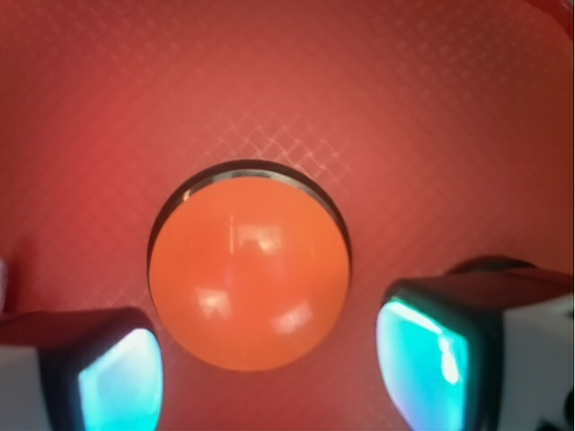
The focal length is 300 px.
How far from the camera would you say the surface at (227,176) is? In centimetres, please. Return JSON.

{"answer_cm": 10.8}

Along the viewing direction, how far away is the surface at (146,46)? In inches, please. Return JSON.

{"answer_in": 5.1}

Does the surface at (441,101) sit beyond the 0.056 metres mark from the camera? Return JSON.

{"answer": true}

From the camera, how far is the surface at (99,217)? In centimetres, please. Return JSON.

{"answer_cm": 13.1}

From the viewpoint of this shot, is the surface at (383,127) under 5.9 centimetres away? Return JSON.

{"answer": false}

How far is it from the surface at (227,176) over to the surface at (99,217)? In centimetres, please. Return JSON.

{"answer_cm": 6.7}

